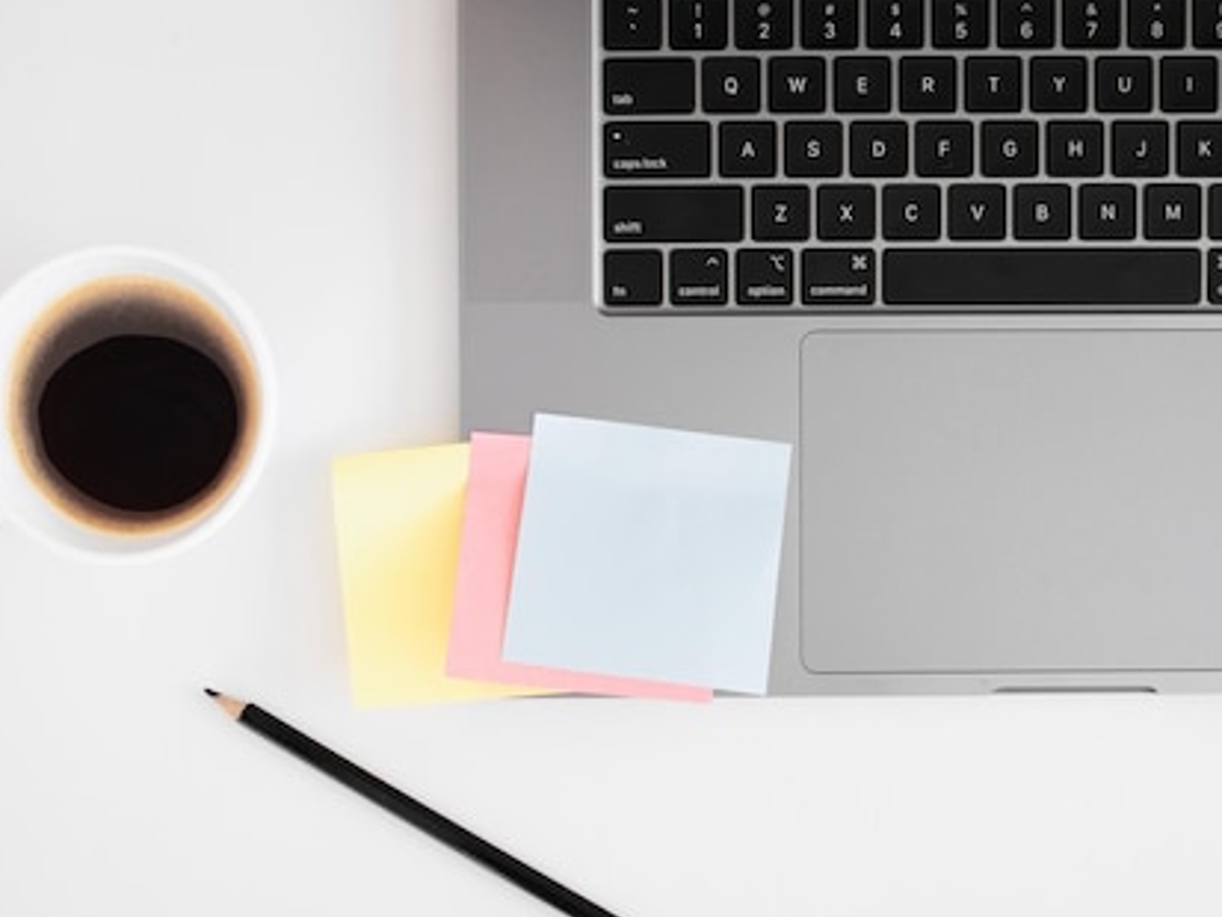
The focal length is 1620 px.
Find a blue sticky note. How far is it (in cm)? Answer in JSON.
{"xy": [649, 554], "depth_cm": 48.7}
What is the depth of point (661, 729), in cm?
50.2
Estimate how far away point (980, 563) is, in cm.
47.9
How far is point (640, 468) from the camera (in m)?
0.479
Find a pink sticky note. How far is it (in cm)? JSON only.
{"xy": [495, 584], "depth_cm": 48.4}
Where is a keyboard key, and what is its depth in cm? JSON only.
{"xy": [1042, 276], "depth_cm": 47.0}
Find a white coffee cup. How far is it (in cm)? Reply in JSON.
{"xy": [116, 403], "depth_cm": 46.4}
